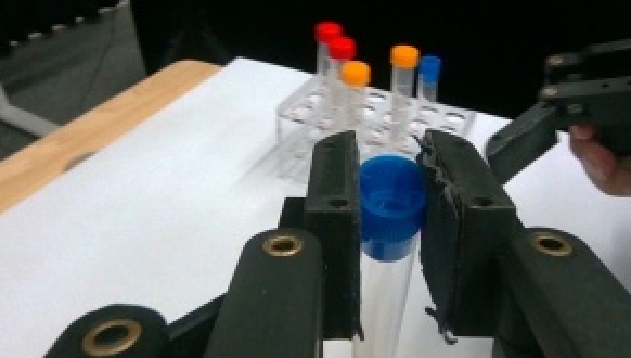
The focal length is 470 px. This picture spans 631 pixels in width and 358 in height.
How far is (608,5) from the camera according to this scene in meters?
0.805

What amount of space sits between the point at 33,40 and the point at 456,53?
2.015 m

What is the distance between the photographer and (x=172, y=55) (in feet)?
5.127

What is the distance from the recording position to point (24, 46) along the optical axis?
7.160 ft

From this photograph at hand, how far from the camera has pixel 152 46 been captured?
1.559 metres

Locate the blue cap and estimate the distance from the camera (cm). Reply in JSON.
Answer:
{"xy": [391, 202], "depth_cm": 9.0}

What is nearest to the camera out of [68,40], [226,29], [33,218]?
[33,218]

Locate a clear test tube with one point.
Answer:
(378, 313)

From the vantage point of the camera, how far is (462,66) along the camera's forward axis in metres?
1.018

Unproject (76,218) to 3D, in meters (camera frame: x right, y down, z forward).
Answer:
(-0.196, 0.032, 0.402)

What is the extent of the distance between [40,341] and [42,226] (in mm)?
113

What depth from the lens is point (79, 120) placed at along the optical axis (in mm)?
557

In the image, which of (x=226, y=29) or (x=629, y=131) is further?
(x=226, y=29)

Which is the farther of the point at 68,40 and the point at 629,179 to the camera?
the point at 68,40

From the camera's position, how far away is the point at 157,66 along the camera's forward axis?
62.74 inches

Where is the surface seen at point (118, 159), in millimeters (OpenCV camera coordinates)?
(-190, -19, 466)

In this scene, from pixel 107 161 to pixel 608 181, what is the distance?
1.378ft

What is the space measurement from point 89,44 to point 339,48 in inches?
85.83

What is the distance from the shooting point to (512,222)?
0.064 metres
